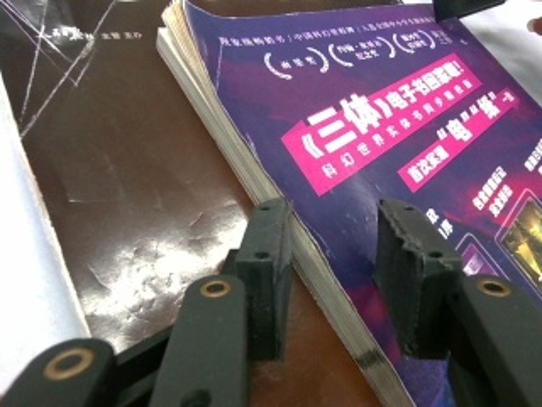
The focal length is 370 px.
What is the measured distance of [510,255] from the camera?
12.1 centimetres

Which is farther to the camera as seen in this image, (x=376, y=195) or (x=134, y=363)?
(x=376, y=195)

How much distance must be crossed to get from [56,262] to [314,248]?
65 millimetres

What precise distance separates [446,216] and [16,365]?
12.4 cm

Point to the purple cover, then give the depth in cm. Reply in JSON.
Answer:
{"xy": [456, 128], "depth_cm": 15.6}

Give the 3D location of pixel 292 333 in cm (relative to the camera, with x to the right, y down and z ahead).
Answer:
(0.5, 3.1, 8.7)

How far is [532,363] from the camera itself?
46 mm

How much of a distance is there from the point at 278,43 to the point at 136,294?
9.8 centimetres

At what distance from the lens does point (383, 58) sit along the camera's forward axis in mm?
162

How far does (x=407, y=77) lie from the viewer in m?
0.16

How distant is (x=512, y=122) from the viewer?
0.562 ft

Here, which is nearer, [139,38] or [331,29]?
[139,38]

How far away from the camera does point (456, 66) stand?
177mm

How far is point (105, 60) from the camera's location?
4.95 inches

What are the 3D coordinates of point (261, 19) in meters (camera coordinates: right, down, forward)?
(-0.003, -0.070, 0.140)

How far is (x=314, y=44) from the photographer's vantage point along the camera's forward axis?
14.6cm

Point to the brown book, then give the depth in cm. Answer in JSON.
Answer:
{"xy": [132, 170], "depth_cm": 10.8}

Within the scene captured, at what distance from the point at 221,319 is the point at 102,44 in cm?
11.1

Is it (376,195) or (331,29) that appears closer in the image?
(376,195)
